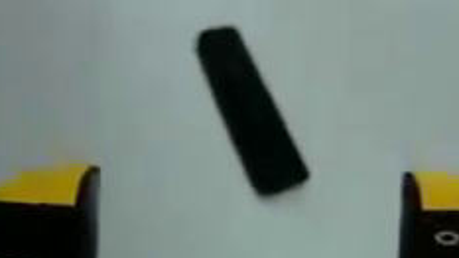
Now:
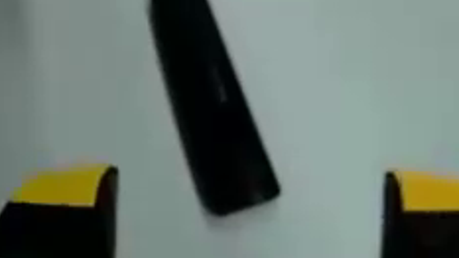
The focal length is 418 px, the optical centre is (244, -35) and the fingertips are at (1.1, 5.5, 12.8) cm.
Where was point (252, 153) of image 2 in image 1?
[284, 147]
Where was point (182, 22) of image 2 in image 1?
[226, 57]
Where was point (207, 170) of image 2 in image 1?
[254, 160]
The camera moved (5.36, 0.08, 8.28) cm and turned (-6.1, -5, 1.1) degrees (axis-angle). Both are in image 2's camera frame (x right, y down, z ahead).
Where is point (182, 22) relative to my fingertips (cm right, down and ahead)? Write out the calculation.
Match in image 1: (226, 57)
Lens distortion: small
With the camera's turn undone = (226, 57) rotated by (6.1, 5, -1.1) degrees = (264, 11)
Parallax in x = 264 - 182 = 82 px
Pixels from centre = 264 - 244 = 20 px
Depth = (focal length × move right - pixels from centre × move ahead) / parallax = (418 × 5.36 - 20 × 8.28) / 82 = (2240.48 - 165.6) / 82 = 2074.88 / 82 = 25.3 cm
Right of the camera = (x - centre x) × depth / focal length = (182 - 244) × 25.3 / 418 = -3.8 cm
Down from the camera = (y - centre y) × depth / focal length = (22 - (-35)) × 25.3 / 418 = 3.5 cm
From the fingertips = (right, down, depth) - fingertips = (-3.8, 3.5, 25.3) - (1.1, 5.5, 12.8) = (-4.9, -2.0, 12.5) cm
If I closed now, would that point be between the fingertips? no
